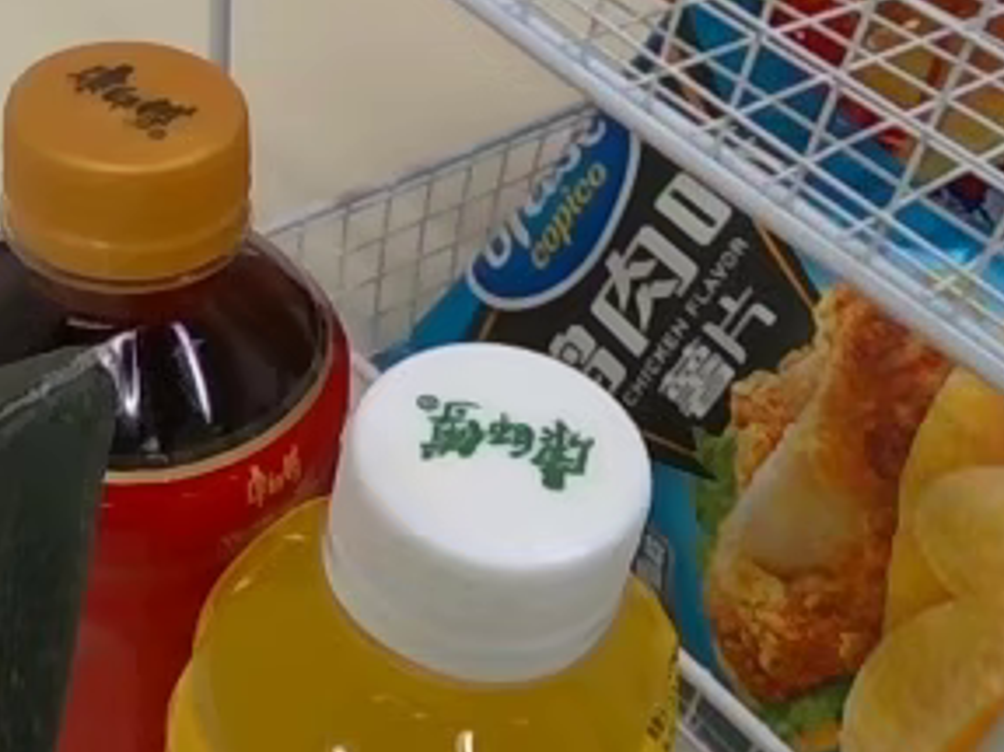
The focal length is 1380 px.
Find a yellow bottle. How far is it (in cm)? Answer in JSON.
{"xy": [442, 746], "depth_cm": 13.3}
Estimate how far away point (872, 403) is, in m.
0.241
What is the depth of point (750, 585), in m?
0.251
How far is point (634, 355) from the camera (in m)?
0.269
